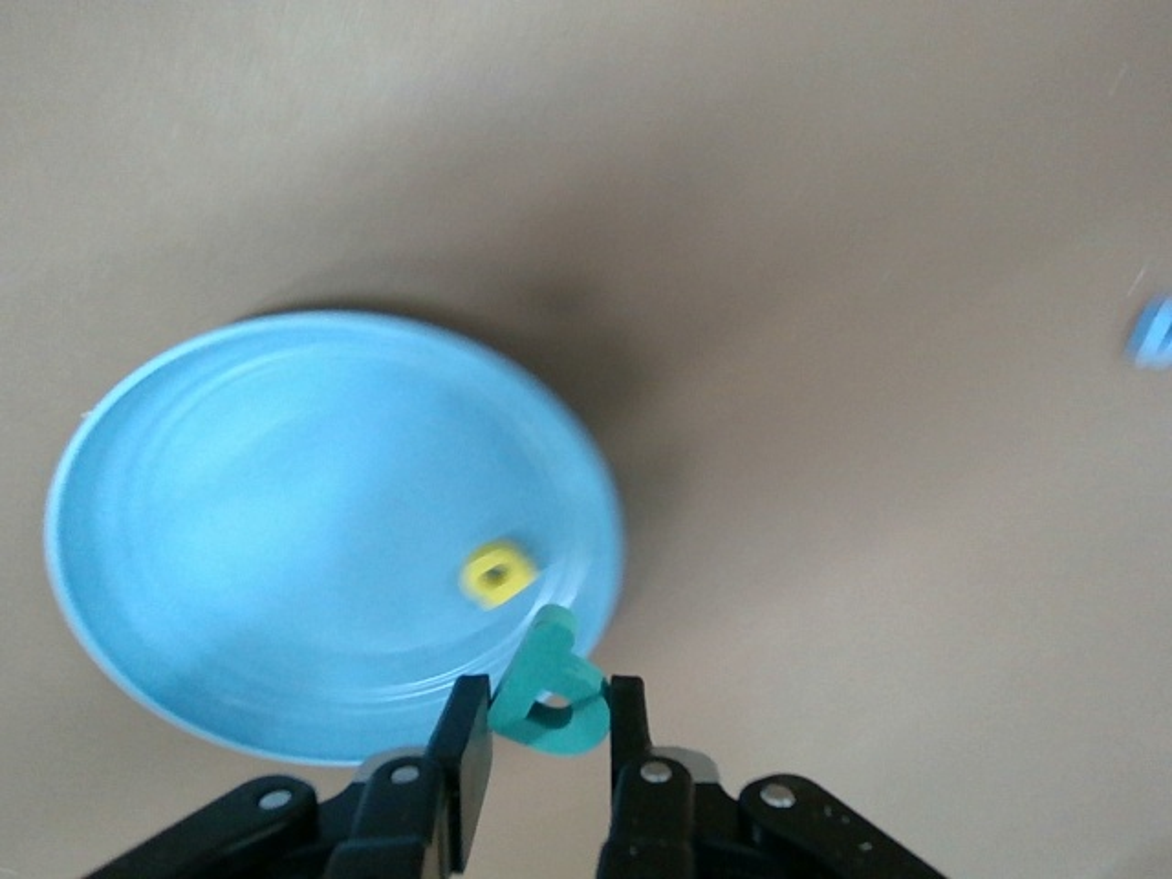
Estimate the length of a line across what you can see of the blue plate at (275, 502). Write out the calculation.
Physical size ≈ 19.0 cm
Edges: (93, 658), (556, 401)
Size in the image = √((556 − 93)² + (658 − 401)²) = 530 px
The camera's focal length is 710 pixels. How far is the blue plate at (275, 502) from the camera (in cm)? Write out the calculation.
Distance = focal length × physical size / size in the image = 710 × 19.0 / 530 = 25.5 cm
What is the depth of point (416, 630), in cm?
29.5
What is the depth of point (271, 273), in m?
0.232
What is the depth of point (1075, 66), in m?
0.249
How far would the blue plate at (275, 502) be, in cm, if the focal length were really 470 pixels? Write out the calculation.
Distance = focal length × physical size / size in the image = 470 × 19.0 / 530 = 16.8 cm
